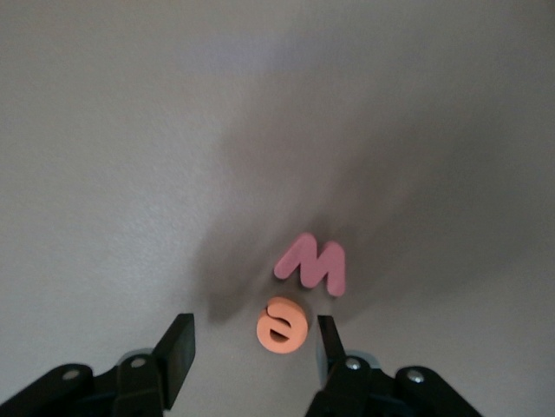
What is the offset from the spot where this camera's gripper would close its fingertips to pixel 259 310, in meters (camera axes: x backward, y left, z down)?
(-0.011, 0.000, -0.007)

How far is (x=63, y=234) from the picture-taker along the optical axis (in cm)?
17.2

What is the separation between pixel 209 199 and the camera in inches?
6.60

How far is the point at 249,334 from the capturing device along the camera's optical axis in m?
0.177

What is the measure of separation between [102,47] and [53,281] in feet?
0.399

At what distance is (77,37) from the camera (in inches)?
6.25

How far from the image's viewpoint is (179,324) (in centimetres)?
14.3

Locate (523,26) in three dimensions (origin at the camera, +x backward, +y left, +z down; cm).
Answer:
(-15.3, -11.2, -8.4)

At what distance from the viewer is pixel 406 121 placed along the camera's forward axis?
0.524ft

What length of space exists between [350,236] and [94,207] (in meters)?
0.131

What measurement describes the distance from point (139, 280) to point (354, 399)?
0.413ft

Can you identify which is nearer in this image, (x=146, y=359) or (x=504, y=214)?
(x=146, y=359)

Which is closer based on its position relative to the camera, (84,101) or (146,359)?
(146,359)

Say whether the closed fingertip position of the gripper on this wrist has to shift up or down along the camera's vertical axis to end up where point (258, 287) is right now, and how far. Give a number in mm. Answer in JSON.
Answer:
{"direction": "up", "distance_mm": 20}

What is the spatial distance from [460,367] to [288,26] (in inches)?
7.58

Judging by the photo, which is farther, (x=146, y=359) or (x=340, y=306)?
(x=340, y=306)

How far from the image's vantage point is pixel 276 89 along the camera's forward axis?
160mm

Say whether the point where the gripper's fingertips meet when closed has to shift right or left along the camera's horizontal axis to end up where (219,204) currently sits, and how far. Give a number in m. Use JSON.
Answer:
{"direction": "left", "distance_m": 0.019}

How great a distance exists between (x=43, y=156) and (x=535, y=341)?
269 mm

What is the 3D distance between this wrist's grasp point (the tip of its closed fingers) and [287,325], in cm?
1.7

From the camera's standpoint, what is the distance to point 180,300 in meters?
0.175

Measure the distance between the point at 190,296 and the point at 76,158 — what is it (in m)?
0.090

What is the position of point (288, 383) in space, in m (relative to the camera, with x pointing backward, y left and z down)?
(-0.180, -0.005, 0.093)

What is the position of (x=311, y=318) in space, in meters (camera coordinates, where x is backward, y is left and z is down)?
(-0.175, -0.017, 0.056)

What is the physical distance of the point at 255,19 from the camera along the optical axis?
15.6 cm
